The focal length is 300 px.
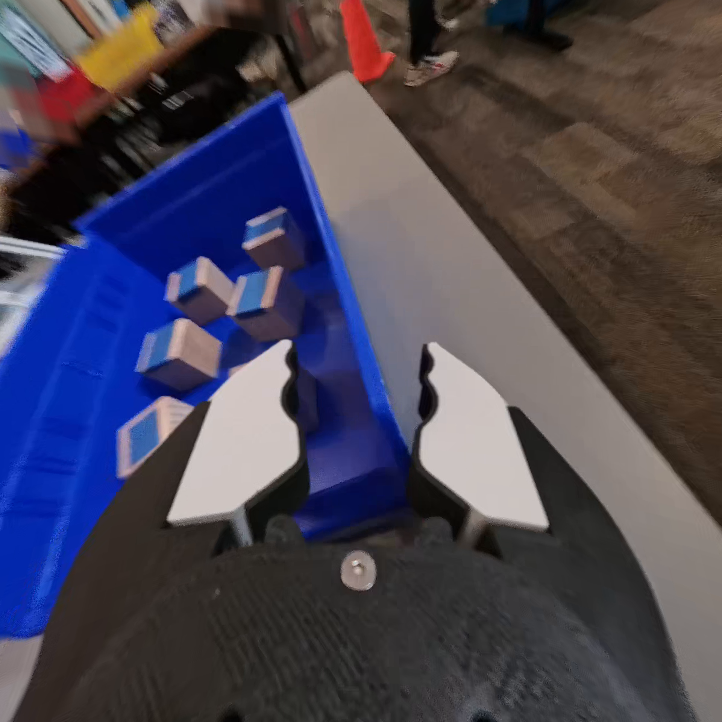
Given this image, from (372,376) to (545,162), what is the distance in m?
1.551

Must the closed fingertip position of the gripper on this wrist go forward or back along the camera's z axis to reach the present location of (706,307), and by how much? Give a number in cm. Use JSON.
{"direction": "forward", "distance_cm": 62.0}

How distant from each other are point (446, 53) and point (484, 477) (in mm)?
2843

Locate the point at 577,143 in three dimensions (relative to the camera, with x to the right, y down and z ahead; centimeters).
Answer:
(84.4, -84.9, 118.2)

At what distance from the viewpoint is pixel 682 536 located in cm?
11.6

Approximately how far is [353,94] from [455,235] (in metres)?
0.366

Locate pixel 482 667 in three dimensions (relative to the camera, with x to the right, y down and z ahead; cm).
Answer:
(1.6, 4.1, 4.1)

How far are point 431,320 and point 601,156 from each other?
1.423m

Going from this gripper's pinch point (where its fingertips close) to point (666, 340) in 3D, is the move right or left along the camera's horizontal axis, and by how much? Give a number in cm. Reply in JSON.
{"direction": "right", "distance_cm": 77.2}

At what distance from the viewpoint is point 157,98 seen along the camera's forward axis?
4.485ft

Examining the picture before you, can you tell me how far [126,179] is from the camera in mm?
2714

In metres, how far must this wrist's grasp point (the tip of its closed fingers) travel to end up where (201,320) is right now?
0.211

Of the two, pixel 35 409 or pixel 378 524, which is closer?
pixel 378 524

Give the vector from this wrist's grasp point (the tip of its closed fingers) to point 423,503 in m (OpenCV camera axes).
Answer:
(0.016, 0.042, -0.071)

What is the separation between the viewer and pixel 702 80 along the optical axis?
109.7cm

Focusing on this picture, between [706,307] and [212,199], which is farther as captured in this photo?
[706,307]

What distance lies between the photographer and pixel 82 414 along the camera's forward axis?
202mm

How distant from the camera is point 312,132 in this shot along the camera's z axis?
43.2 cm

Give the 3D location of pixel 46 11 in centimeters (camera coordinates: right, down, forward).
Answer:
(-431.5, -479.5, 415.5)

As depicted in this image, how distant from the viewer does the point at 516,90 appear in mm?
1497

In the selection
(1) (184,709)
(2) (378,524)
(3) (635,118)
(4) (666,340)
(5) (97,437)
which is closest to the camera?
(1) (184,709)

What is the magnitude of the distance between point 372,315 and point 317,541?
149mm

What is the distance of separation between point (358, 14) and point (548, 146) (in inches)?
71.78

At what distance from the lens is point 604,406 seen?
0.146 metres

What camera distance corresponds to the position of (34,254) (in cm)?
41.7

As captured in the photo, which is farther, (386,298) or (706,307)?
(706,307)

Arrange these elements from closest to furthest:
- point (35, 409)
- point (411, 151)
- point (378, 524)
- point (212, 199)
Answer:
point (378, 524) < point (35, 409) < point (212, 199) < point (411, 151)
